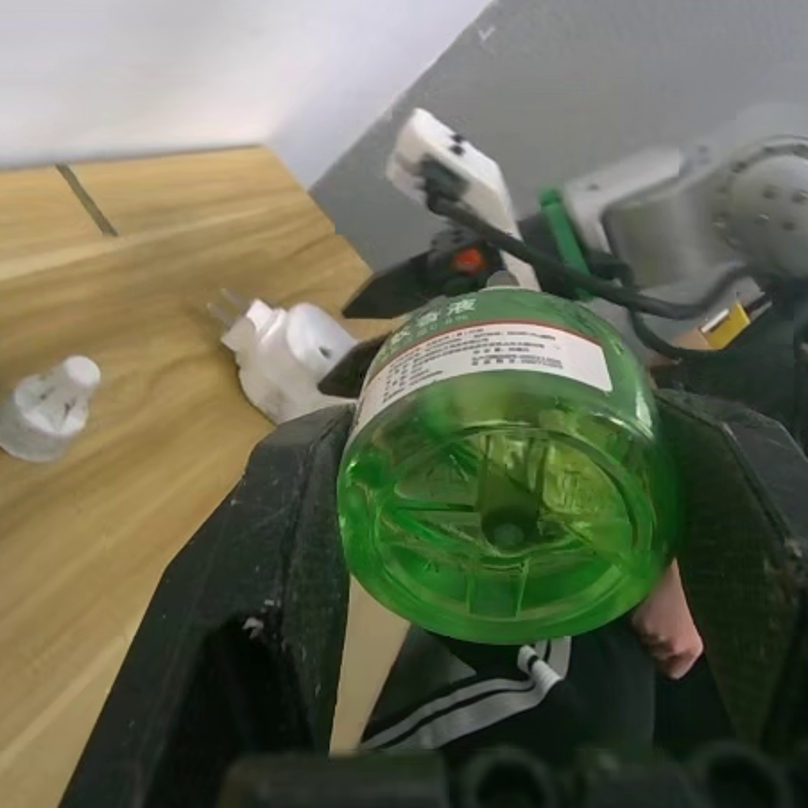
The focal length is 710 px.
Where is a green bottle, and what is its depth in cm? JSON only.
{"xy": [511, 507], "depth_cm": 8.9}
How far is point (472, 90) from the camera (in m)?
0.668
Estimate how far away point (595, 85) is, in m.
0.648
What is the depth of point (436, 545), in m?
0.093
